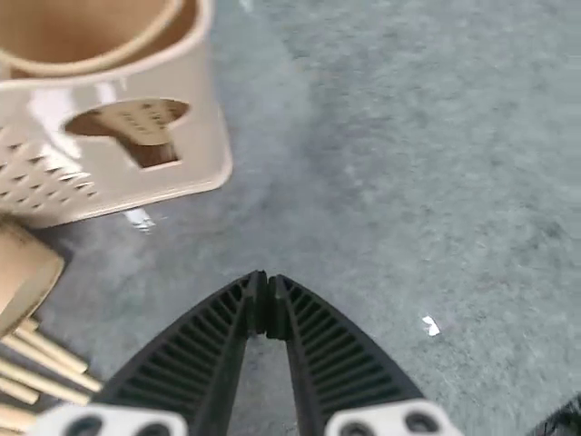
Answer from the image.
Q: I need to know: is the spot at pixel (233, 94) over 70 centimetres from the camera?
A: no
Q: Compare the depth of the spot at pixel (217, 272) and the spot at pixel (467, 24); which is closer to the camera? Tell me briefly.
A: It's the spot at pixel (217, 272).
Q: Which object, the spot at pixel (547, 216) or the spot at pixel (95, 293), has more distance to the camera? Tell me briefly.
A: The spot at pixel (547, 216) is further away.
